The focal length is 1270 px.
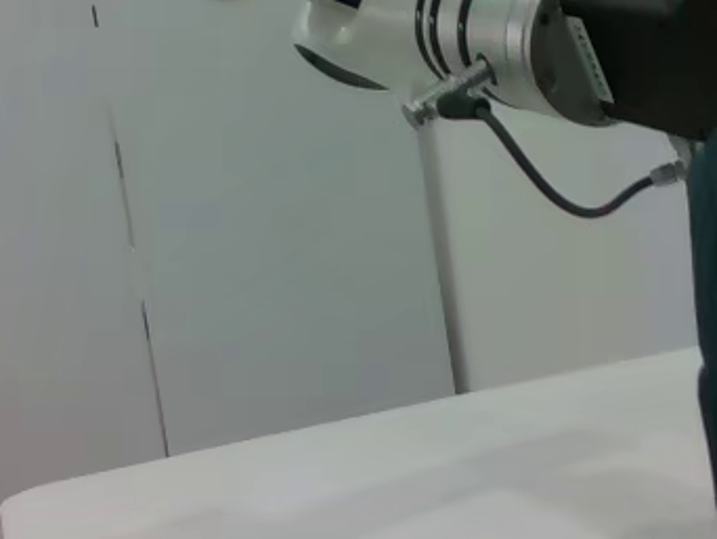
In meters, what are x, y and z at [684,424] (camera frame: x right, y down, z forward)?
(0.171, 0.081, 0.673)

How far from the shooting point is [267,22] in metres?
1.349

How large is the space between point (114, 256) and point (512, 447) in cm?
77.0

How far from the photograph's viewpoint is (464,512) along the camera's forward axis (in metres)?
0.586

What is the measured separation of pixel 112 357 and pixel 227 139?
0.865ft

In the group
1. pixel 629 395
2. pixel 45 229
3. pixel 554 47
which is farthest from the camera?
pixel 45 229

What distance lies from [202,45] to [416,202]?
0.953 feet

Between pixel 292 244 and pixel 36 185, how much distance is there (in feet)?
0.908

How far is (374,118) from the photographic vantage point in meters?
1.384

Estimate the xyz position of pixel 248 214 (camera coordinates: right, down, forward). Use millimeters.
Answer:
(-119, -59, 1374)

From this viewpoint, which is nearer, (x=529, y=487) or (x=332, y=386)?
(x=529, y=487)

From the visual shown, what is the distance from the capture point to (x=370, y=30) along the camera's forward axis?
0.456m

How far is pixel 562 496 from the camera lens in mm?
592

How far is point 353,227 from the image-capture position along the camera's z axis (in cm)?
139.6

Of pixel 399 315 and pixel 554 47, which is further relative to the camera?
pixel 399 315

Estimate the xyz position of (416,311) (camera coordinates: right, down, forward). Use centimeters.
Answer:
(6.5, 4.7, 142.3)

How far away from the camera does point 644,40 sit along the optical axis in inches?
13.70

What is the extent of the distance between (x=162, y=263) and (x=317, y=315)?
0.179 m

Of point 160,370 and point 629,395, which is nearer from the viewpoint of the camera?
point 629,395

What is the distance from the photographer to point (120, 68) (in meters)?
1.328

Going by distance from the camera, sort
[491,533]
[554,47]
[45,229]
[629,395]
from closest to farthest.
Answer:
[554,47], [491,533], [629,395], [45,229]

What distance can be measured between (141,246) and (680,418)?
79.0 centimetres

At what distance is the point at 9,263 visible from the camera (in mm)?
1338
